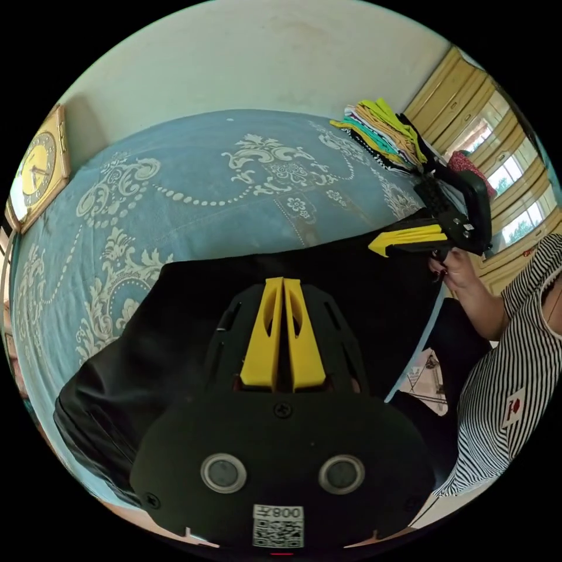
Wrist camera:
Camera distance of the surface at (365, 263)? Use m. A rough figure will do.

0.30

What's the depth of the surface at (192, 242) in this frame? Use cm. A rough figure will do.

26

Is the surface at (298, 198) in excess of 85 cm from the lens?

nope

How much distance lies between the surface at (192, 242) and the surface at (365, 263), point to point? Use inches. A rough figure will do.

13

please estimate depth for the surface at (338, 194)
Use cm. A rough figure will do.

40

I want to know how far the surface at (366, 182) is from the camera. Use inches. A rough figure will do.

19

